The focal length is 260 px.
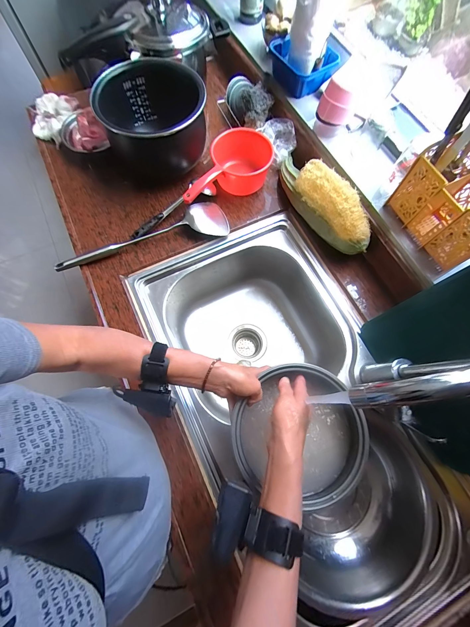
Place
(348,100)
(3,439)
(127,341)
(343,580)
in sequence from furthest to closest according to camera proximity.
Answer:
(348,100), (343,580), (127,341), (3,439)

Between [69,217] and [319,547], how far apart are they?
889mm

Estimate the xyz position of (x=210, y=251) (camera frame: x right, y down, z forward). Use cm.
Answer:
(-5.8, -14.5, 61.5)

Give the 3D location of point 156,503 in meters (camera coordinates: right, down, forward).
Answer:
(-0.105, 0.252, 0.345)

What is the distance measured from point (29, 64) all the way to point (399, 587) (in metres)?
2.332

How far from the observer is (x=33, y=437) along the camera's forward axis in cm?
21.1

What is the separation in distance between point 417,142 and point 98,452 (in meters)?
0.690

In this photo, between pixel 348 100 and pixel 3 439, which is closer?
pixel 3 439

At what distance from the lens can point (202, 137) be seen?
585 mm

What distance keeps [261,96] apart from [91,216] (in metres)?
0.512

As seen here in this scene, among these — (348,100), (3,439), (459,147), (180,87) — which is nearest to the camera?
(3,439)

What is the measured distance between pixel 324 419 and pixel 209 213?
0.495 metres

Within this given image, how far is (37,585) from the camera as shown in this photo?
0.164 meters

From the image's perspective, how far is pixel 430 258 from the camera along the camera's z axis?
1.627ft

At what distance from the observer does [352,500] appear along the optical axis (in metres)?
0.545

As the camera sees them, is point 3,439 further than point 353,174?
No

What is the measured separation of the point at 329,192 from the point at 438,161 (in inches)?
6.95

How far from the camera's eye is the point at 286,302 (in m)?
0.768

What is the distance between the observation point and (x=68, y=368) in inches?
13.64

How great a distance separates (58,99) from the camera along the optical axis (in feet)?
2.254

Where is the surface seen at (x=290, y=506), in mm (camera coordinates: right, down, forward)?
(57, 199, 269)

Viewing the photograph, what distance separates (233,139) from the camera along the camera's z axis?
24.62 inches
